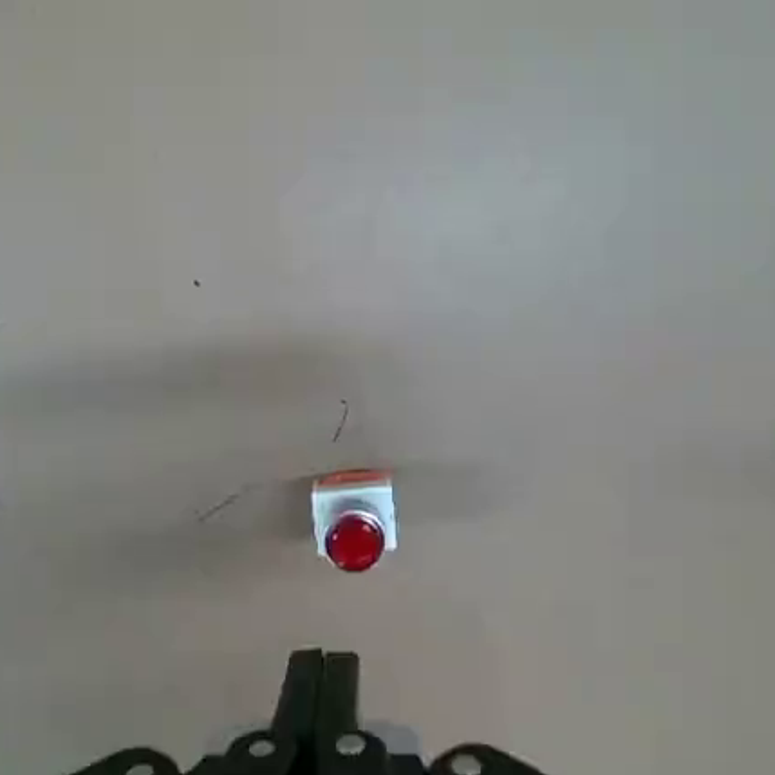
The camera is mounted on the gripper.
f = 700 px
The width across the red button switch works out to 2.4 cm.
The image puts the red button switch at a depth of 28.7 cm.
